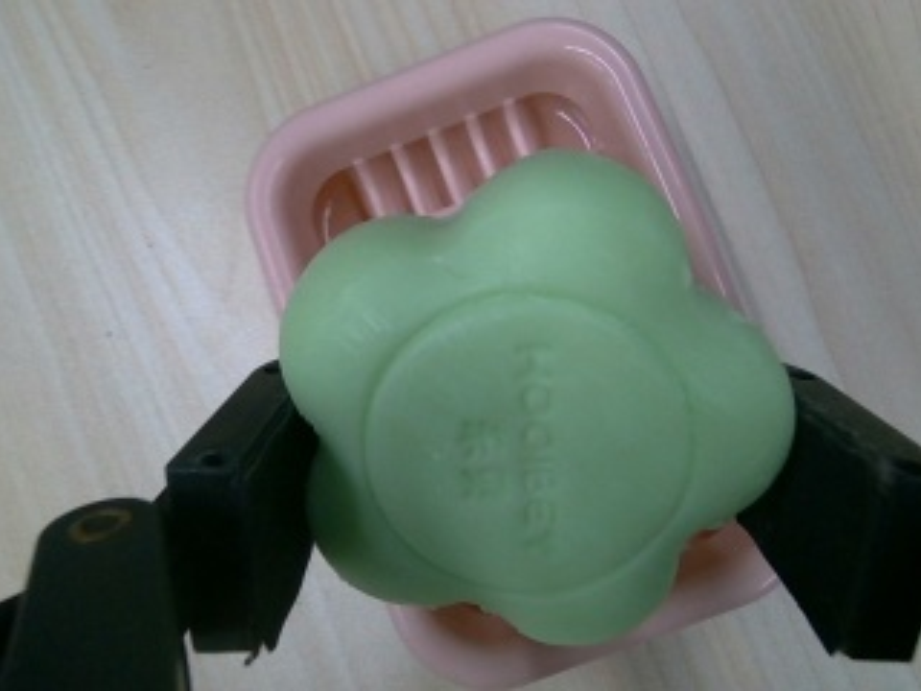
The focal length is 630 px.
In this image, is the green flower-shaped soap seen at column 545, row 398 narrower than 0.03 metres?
No.

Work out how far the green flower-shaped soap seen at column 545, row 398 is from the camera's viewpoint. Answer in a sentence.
The z-distance from the camera to the green flower-shaped soap seen at column 545, row 398 is 6.8 centimetres.

